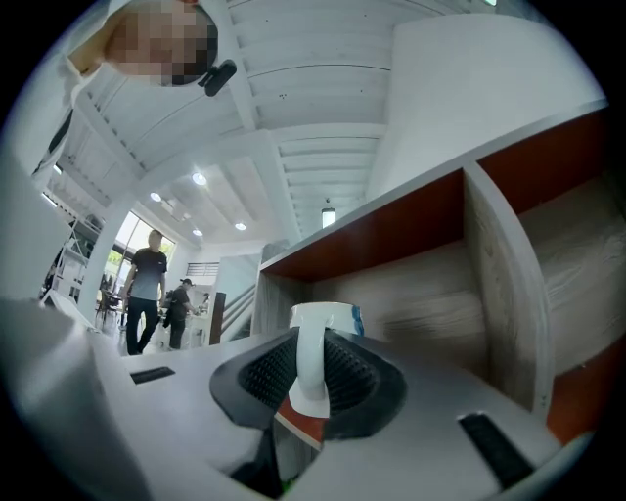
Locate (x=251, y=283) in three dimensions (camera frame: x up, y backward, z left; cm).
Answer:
(-88.6, -395.7, 176.6)

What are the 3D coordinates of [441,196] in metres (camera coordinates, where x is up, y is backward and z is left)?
(0.046, -0.094, -0.105)

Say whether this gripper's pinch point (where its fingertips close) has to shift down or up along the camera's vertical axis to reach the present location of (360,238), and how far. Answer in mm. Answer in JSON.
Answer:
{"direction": "up", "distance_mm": 68}

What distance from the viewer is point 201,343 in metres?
2.25

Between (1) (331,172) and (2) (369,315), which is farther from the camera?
(1) (331,172)

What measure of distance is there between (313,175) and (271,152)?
2.291 feet

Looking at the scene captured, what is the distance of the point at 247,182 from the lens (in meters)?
2.60

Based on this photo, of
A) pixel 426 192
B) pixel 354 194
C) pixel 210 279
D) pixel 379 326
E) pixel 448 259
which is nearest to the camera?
pixel 426 192

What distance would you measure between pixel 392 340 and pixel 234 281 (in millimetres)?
3607

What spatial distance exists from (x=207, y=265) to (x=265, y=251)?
537.5 cm

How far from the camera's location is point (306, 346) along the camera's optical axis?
0.10 m

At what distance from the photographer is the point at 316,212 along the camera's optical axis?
8.386 ft

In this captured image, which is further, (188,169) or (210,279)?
(210,279)

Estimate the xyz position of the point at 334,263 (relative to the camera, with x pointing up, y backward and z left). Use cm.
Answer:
(-1.8, -22.6, -3.1)

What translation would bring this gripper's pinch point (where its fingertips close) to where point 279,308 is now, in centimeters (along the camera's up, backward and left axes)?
(-5.2, -15.3, 5.7)

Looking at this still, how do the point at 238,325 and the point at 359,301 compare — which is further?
the point at 238,325

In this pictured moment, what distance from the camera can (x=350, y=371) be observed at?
2.83 inches

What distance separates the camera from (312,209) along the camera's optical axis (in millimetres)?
2488

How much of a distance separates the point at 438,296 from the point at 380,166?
170.2 cm

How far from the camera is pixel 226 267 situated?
9.641 feet

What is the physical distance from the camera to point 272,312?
0.25 meters

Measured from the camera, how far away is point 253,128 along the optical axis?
109.7 cm

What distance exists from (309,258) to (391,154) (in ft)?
4.87

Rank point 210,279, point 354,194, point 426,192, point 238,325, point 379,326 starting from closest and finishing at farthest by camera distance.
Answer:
point 426,192
point 379,326
point 354,194
point 238,325
point 210,279

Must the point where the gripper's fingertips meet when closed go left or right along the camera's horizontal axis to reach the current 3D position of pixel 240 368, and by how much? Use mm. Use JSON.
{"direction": "left", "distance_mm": 27}

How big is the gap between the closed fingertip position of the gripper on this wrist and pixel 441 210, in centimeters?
15.5

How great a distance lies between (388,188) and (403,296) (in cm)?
144.6
